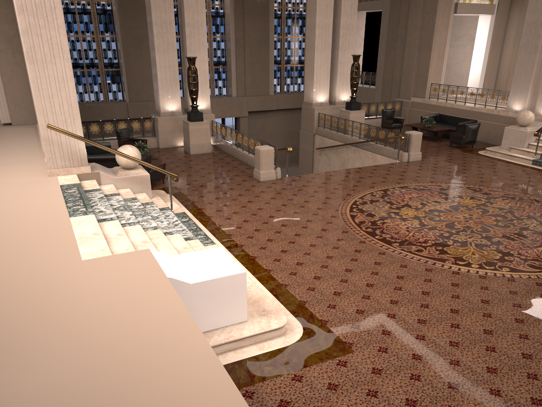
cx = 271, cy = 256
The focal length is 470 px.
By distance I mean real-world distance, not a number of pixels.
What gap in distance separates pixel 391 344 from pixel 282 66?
21.6 metres

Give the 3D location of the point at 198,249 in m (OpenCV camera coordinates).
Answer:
(-1.12, -0.12, 7.25)

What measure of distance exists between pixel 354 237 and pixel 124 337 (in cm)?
542

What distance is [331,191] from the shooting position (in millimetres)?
11094

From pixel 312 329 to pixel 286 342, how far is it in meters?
0.43

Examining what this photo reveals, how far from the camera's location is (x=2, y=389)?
3.36 meters

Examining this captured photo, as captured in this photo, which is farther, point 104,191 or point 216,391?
point 104,191

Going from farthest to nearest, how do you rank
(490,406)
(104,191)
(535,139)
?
(535,139)
(104,191)
(490,406)

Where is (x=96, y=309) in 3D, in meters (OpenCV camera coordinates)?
(-1.64, 0.49, 4.36)

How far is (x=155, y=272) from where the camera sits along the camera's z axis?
5.06 metres

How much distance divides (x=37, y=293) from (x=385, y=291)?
445 centimetres

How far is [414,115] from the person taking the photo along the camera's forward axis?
19.2 metres

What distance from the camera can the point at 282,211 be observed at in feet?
32.0

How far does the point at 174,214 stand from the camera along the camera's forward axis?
343 inches

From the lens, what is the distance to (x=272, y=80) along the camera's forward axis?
930 inches

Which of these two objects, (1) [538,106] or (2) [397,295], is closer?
(2) [397,295]

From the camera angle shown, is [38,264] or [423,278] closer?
[38,264]

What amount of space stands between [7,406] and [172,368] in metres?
1.13

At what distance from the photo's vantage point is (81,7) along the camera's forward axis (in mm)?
19351

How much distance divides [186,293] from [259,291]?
1417 mm

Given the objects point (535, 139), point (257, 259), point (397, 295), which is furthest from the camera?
point (535, 139)

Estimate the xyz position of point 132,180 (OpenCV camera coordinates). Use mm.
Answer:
(-2743, -1517, 9241)

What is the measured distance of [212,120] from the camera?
51.5 ft
